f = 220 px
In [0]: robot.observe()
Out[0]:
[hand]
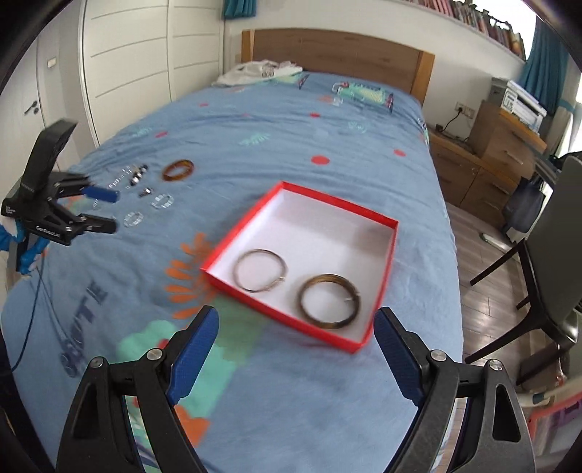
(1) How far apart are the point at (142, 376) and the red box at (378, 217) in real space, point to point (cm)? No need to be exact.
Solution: 34 cm
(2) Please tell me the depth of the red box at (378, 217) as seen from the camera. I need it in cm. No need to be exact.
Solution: 33 cm
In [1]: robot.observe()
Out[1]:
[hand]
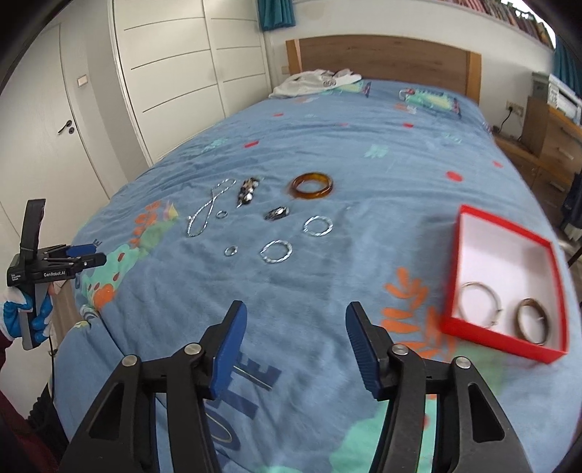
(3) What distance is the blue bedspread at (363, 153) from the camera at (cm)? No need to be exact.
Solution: 49 cm
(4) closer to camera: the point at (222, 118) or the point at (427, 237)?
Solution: the point at (427, 237)
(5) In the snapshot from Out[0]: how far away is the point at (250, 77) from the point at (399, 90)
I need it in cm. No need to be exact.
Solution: 100 cm
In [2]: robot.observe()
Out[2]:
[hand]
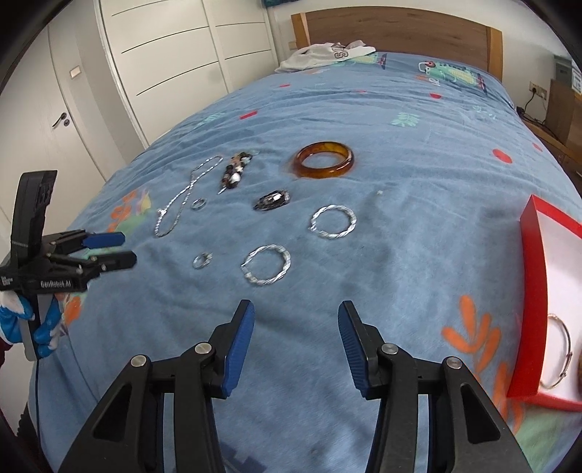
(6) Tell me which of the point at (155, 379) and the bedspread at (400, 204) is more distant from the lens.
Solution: the bedspread at (400, 204)
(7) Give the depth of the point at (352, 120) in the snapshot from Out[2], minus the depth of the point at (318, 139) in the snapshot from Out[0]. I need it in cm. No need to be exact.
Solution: -25 cm
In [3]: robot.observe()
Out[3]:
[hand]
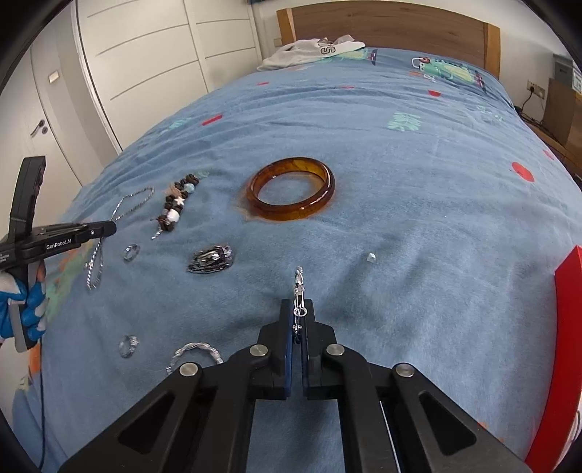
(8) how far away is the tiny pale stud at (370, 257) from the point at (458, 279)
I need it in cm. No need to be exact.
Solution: 6 cm
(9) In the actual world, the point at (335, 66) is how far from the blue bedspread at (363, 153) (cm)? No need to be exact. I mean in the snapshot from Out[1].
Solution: 150 cm
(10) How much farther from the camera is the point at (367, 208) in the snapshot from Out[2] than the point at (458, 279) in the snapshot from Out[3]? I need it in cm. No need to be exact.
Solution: 9 cm
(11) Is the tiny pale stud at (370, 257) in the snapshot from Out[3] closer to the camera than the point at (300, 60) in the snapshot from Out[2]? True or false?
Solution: true
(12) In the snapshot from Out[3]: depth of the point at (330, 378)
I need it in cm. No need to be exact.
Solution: 7 cm
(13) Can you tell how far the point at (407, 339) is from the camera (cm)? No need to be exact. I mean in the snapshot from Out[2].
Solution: 13 cm
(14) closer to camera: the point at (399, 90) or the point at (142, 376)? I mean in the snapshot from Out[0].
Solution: the point at (142, 376)
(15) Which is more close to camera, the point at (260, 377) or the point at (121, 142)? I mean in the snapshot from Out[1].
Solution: the point at (260, 377)
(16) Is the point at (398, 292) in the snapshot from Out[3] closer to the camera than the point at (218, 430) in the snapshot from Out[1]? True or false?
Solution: true
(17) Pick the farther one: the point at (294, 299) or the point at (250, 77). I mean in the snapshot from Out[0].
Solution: the point at (250, 77)
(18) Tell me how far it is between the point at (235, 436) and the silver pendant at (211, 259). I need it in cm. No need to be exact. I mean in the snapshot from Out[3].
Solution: 13 cm
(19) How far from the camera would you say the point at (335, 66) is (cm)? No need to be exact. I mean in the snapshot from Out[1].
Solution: 134 cm
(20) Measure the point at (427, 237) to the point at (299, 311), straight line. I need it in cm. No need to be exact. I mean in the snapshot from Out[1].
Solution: 21 cm
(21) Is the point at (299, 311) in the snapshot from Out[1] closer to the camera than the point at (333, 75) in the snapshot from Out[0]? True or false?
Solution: true
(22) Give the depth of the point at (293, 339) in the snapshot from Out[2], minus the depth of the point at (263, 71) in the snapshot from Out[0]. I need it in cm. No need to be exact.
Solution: -100 cm
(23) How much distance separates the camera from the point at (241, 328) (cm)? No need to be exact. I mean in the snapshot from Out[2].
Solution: 9 cm
